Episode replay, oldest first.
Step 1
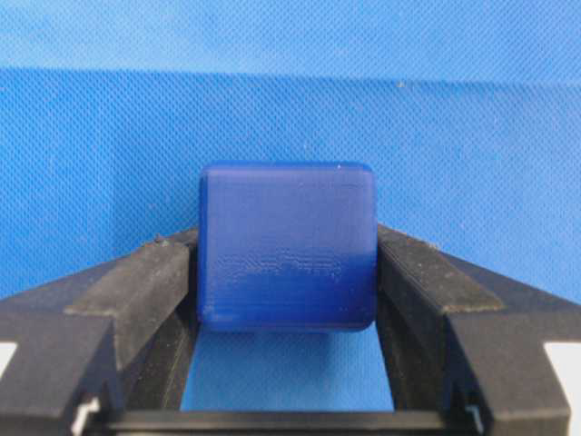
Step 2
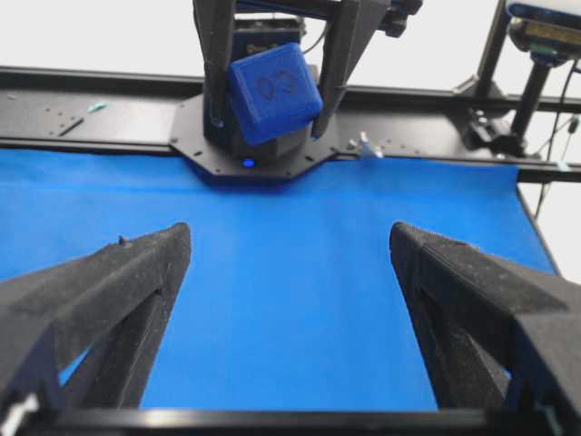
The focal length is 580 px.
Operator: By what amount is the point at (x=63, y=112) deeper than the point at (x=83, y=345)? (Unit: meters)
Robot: 0.611
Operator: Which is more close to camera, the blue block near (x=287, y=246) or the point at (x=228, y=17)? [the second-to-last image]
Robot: blue block near (x=287, y=246)
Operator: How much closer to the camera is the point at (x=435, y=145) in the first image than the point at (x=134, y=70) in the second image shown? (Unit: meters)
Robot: 0.603
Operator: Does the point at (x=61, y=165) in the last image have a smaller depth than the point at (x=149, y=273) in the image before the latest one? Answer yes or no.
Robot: No
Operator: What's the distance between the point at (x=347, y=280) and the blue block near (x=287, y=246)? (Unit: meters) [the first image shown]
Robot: 0.016
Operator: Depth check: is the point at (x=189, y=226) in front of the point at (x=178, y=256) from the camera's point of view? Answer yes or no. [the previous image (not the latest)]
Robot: No
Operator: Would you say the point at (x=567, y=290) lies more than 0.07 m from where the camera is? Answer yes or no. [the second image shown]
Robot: Yes
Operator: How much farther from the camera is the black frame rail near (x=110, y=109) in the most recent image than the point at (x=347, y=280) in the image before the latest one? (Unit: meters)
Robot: 0.596
